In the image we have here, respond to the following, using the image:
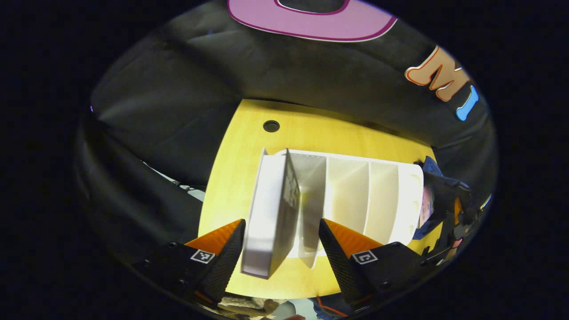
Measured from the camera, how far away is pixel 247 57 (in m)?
0.207

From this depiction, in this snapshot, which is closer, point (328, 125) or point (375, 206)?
point (375, 206)

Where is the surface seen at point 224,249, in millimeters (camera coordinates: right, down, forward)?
(-44, 72, 78)

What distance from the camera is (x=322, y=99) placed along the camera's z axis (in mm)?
348

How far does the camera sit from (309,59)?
0.209m

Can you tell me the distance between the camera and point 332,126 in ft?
1.499

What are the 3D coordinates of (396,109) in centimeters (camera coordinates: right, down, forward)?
(34.9, -18.8, 31.0)

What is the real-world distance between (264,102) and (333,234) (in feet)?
1.622

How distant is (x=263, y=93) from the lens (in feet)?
1.131

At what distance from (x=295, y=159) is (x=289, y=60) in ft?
0.758

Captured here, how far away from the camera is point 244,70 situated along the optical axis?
0.823ft

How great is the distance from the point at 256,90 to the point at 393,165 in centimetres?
38.3

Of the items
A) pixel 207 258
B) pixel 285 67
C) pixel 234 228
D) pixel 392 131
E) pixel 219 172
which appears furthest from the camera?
pixel 392 131

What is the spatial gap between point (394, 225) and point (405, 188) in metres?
0.094

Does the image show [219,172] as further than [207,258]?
Yes

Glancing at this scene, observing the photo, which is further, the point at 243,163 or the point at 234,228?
the point at 243,163

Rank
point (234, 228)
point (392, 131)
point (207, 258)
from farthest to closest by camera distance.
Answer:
point (392, 131) → point (234, 228) → point (207, 258)

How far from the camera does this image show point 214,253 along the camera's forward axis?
6.9cm

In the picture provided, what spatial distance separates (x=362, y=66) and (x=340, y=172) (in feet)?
0.861

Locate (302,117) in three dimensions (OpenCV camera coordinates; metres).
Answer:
(0.059, -0.172, 0.455)

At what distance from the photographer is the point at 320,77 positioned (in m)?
0.258

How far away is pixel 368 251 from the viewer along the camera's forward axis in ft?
0.203

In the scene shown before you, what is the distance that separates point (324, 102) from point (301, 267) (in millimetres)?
513
